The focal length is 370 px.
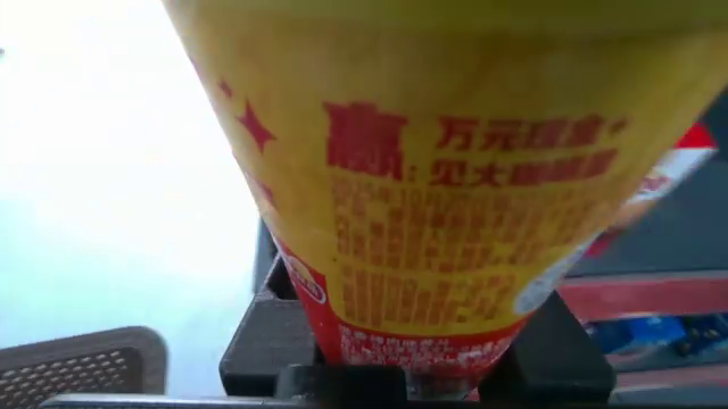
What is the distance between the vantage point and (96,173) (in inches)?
44.81

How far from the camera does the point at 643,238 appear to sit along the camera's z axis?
1.284 ft

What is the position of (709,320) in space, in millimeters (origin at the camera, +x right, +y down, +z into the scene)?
(364, 120, 395)

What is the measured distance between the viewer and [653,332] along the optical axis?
370 millimetres

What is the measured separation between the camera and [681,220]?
1.374 ft

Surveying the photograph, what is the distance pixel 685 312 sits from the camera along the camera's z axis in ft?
1.281

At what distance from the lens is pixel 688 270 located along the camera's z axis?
37.2cm

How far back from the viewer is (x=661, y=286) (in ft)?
1.193

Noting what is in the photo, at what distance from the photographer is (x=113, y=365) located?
313mm

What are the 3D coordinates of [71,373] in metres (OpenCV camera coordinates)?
(-0.239, 0.135, 0.303)

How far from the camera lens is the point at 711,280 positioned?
0.376m

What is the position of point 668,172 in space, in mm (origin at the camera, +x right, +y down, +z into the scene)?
(206, -24, 253)
